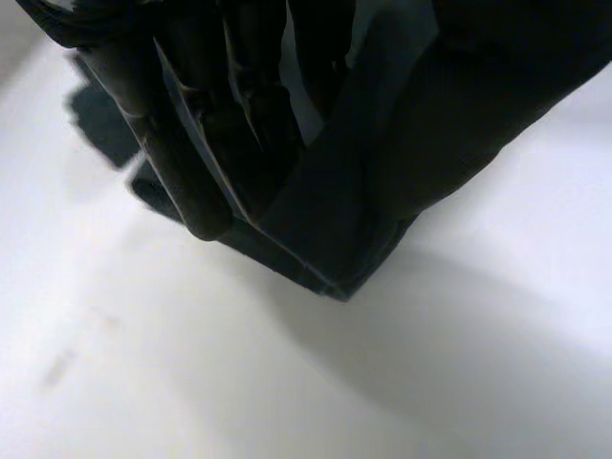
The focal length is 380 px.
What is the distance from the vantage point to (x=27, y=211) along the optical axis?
1.204 feet

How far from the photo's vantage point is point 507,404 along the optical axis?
15.3cm

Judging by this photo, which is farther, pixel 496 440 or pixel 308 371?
pixel 308 371

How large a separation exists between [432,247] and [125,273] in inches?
8.14

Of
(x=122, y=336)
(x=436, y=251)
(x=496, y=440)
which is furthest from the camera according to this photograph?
(x=122, y=336)

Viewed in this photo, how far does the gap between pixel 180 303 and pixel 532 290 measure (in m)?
0.193

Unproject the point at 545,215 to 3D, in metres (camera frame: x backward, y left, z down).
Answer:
(-0.178, -0.114, -0.008)

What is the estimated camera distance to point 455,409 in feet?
0.525

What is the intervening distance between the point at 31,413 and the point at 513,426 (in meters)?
0.282

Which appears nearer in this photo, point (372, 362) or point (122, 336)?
point (372, 362)

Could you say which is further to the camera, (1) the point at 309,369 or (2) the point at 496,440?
(1) the point at 309,369

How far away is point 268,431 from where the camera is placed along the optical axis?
183 millimetres

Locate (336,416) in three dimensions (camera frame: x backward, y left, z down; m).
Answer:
(-0.175, -0.014, 0.086)

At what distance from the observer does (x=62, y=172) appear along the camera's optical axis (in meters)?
0.370

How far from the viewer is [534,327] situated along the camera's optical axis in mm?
161

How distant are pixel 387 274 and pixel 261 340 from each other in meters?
0.077

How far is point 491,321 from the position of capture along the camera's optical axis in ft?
0.548

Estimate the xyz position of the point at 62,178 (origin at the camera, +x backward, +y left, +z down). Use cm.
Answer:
(-36.5, 24.0, -5.3)

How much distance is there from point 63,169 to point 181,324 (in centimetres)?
25.1

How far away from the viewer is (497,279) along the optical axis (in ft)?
0.568

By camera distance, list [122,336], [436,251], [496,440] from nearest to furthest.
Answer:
[496,440], [436,251], [122,336]

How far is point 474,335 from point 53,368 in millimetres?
265

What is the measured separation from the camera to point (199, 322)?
8.80 inches
